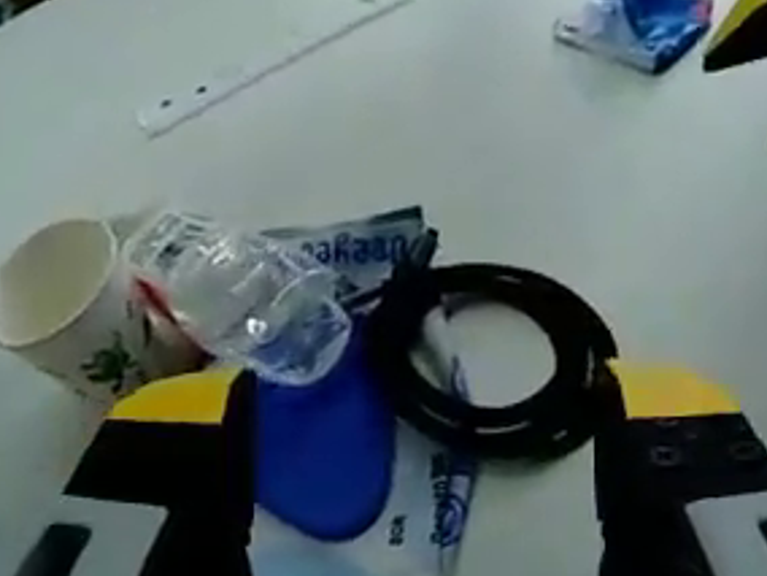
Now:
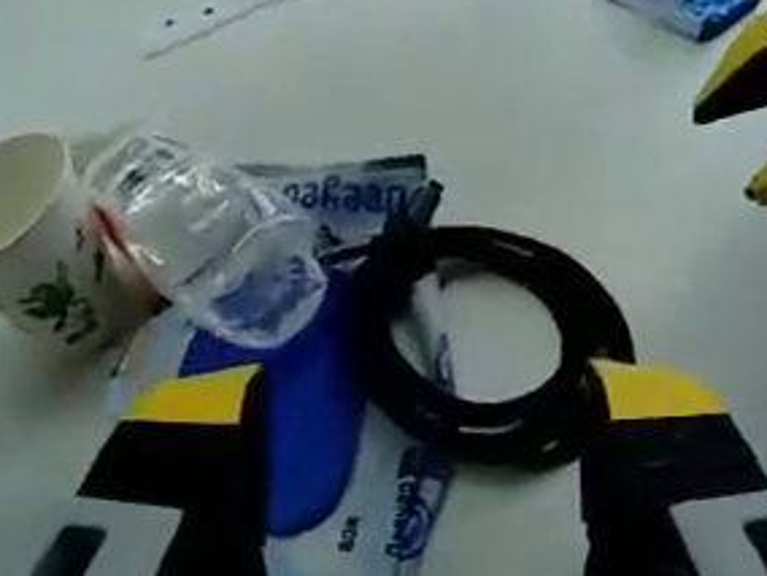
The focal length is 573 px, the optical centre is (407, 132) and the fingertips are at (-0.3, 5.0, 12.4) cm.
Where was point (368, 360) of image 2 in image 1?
[393, 384]
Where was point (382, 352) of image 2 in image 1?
[405, 376]
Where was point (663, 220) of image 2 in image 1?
[642, 240]
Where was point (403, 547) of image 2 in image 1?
[444, 536]
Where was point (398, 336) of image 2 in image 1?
[416, 362]
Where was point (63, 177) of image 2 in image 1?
[112, 257]
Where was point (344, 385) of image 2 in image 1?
[376, 406]
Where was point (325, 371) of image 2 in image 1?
[358, 397]
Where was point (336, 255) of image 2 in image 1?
[355, 300]
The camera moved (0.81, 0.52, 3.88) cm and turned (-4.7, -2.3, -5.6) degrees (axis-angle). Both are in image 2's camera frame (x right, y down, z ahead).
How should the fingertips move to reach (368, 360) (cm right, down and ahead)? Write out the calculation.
In image 1: (393, 384)
Lens distortion: too large to triangulate
Estimated depth ≈ 18.8 cm
Right of the camera ≈ -1.3 cm
Down from the camera ≈ 7.9 cm
Offset = (right, down, depth) − fingertips = (-1.3, 7.9, 18.8) − (-0.3, 5.0, 12.4) = (-1.0, 2.9, 6.4) cm
Between the fingers? no
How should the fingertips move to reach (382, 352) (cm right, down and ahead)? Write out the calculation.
In image 1: (405, 376)
Lens distortion: too large to triangulate
Estimated depth ≈ 19.0 cm
Right of the camera ≈ -0.9 cm
Down from the camera ≈ 7.7 cm
Offset = (right, down, depth) − fingertips = (-0.9, 7.7, 19.0) − (-0.3, 5.0, 12.4) = (-0.6, 2.7, 6.6) cm
Between the fingers? no
